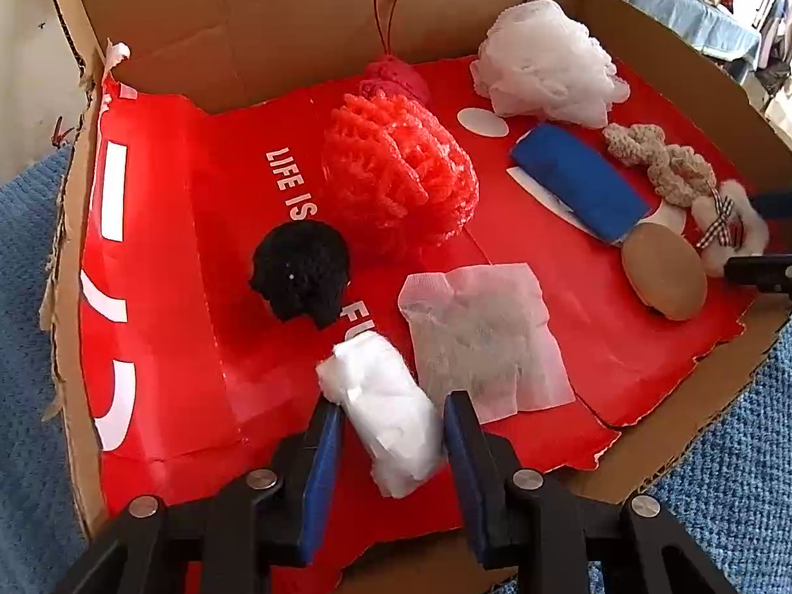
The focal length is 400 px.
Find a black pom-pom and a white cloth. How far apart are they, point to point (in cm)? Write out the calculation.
Black pom-pom: at (299, 261), depth ≈ 12.4 cm
White cloth: at (368, 378), depth ≈ 11.3 cm
Difference across the image ≈ 4.1 cm
Depth difference = 12.4 - 11.3 = 1.1 cm
Straight-line distance = sqrt(difference across the image^2 + depth difference^2) = sqrt(4.1^2 + 1.1^2) = 4.2 cm
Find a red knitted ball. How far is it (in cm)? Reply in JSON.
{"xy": [400, 177], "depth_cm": 11.7}
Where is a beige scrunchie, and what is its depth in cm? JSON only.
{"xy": [679, 174], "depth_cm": 18.5}
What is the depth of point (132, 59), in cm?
15.3
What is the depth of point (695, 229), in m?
0.19
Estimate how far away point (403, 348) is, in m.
0.15
